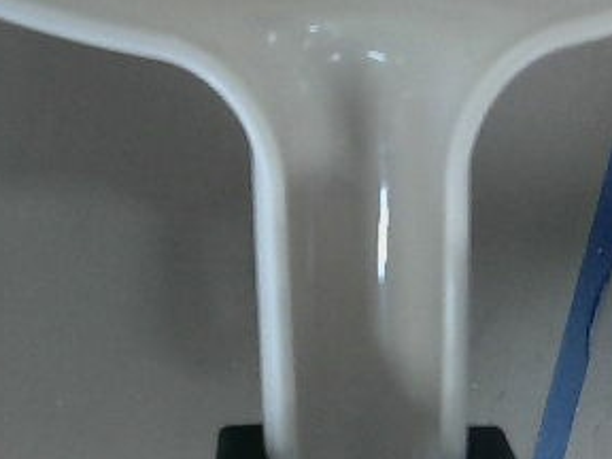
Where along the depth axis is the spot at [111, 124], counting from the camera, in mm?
Maybe 265 mm.
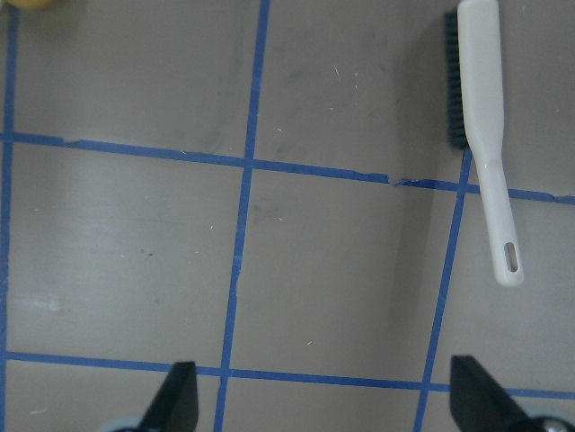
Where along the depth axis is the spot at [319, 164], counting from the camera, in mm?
Maybe 443 mm.
